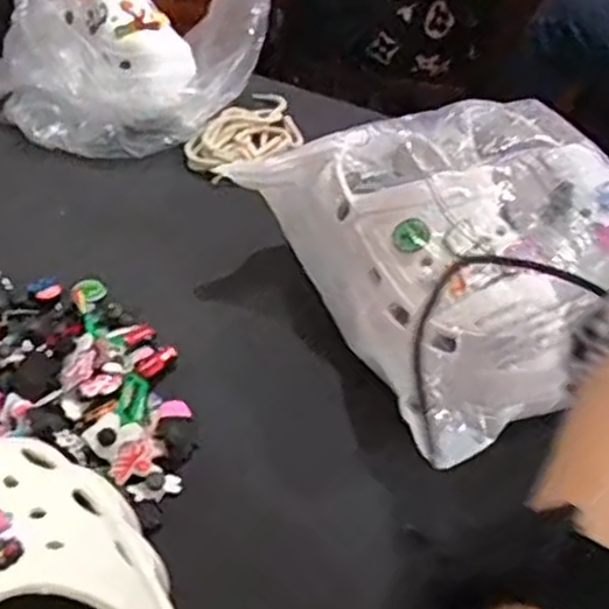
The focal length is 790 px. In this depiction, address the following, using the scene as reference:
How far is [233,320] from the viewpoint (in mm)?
571

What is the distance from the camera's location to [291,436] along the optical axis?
501 mm

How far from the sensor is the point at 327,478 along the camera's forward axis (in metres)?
0.48

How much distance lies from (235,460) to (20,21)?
24.44 inches

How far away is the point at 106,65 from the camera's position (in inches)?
30.13

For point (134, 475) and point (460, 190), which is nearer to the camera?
point (134, 475)

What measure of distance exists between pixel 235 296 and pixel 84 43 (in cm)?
34.7

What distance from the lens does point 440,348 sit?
47.4cm

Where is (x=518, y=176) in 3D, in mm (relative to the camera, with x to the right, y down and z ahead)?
(139, -84, 520)

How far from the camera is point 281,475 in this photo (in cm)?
48.1

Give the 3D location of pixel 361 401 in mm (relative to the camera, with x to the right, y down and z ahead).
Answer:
(36, 62, 515)

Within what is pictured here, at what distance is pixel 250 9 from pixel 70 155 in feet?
0.80

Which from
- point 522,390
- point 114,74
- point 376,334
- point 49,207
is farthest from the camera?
point 114,74

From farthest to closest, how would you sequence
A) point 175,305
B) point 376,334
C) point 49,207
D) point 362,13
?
point 362,13 > point 49,207 > point 175,305 > point 376,334

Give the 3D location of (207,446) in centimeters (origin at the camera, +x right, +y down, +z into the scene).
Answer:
(-6.0, 8.7, 49.4)

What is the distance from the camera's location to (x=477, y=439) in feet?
1.46

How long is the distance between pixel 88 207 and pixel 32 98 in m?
0.18

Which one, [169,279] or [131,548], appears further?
[169,279]

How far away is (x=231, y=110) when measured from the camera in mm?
799

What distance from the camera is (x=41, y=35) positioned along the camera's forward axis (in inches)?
31.46

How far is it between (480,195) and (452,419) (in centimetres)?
15.2

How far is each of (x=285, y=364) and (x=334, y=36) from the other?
138.4 cm

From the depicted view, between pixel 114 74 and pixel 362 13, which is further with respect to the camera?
pixel 362 13
